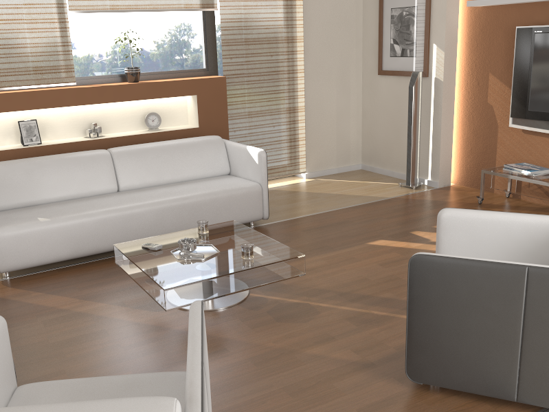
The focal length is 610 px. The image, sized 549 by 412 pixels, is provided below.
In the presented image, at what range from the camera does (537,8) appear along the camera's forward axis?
5.33 meters

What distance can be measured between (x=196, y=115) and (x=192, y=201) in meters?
1.48

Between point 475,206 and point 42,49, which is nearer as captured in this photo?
point 42,49

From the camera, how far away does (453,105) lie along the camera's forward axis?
6169 millimetres

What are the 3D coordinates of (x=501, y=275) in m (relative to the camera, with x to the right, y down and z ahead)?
(0.91, 0.28, 2.46)

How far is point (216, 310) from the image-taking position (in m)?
3.63

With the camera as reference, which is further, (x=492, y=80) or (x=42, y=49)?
(x=492, y=80)

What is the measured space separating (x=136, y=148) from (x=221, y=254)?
1.88 m

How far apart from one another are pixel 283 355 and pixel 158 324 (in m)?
0.81

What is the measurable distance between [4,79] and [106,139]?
3.23ft

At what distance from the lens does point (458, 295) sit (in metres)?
2.55

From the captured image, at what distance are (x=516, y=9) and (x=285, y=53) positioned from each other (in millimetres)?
2233

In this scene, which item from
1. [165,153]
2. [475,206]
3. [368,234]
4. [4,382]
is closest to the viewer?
[4,382]

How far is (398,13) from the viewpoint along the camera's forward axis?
637cm

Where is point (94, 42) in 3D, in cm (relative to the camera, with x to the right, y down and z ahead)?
(-168, -152, 563)

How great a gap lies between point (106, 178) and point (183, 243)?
1.57 metres

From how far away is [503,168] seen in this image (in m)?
5.47

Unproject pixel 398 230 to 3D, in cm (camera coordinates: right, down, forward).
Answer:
(101, 20, 500)

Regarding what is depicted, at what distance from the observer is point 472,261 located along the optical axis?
250 cm

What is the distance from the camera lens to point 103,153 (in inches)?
198

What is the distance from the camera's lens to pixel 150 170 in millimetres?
5170

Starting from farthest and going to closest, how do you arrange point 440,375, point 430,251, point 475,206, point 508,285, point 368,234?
point 475,206
point 368,234
point 430,251
point 440,375
point 508,285
